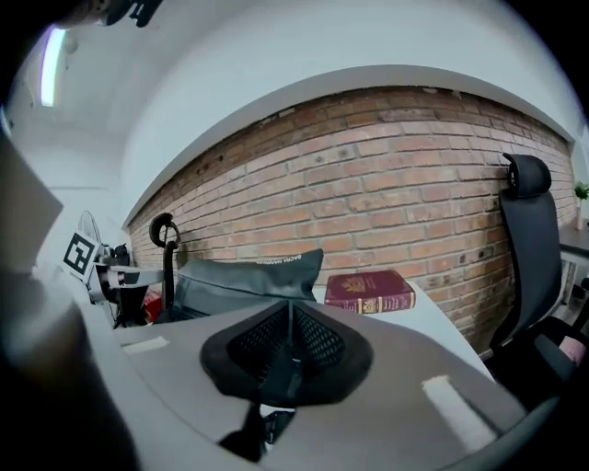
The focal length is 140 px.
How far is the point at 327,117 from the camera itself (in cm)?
40.7

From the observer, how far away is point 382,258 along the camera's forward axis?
40.0 cm

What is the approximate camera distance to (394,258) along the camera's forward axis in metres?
0.387

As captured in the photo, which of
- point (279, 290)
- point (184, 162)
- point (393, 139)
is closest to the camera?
point (279, 290)

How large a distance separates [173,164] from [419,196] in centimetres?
109.4

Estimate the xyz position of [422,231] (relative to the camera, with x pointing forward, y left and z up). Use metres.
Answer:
(0.347, -0.411, 0.007)

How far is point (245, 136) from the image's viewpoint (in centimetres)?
52.5

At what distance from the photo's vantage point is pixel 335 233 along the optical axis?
1.460 feet

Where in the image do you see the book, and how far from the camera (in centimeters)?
[374, 289], 31.0 centimeters

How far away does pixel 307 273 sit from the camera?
0.164 m

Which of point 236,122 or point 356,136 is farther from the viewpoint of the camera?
point 236,122

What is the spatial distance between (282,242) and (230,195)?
1.059ft

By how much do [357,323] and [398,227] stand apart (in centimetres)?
42.9

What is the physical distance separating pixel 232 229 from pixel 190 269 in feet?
1.198

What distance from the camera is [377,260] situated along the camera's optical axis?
0.405m

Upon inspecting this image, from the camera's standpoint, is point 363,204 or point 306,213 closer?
point 363,204

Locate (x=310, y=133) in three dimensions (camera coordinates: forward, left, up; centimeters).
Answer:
(43.5, -6.1, 35.9)

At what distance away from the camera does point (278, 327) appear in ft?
0.296

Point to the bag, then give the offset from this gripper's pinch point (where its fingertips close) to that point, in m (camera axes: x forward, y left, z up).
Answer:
(248, 281), offset (0.074, 0.056, -0.014)
